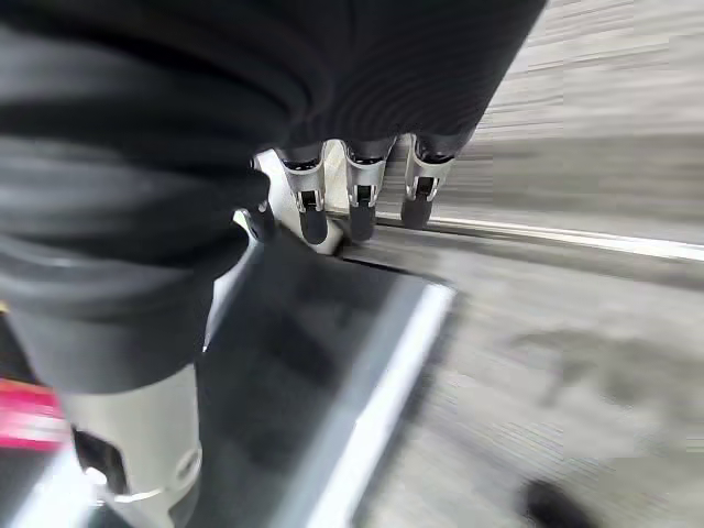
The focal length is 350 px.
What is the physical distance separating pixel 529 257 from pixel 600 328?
16.5 centimetres

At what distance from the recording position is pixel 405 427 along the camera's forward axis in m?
0.677

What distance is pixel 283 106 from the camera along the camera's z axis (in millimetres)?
62

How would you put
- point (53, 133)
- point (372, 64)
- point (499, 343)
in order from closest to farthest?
point (53, 133) < point (372, 64) < point (499, 343)

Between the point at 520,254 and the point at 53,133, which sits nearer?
the point at 53,133

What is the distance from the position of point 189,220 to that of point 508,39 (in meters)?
0.064

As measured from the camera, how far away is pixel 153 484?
0.245 ft

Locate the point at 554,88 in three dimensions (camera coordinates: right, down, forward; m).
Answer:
(0.479, -0.418, 0.747)

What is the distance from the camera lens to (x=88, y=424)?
0.063 metres

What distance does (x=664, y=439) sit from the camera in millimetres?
468

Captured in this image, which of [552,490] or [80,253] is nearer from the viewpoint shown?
[80,253]

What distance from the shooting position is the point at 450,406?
650 mm

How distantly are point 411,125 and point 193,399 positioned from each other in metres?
0.084

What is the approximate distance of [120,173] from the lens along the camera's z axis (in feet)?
0.152

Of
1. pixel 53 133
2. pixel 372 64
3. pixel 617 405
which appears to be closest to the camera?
pixel 53 133

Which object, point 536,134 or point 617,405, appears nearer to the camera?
point 617,405

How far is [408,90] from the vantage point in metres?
0.073

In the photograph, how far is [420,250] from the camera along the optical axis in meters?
0.775

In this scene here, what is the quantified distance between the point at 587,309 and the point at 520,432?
0.775 ft

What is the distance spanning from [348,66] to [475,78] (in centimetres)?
2.7

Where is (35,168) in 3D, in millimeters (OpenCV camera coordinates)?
(-37, -14, 43)

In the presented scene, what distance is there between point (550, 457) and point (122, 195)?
68.0 cm

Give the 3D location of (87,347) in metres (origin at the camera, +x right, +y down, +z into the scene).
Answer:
(-0.039, 0.010, 0.055)
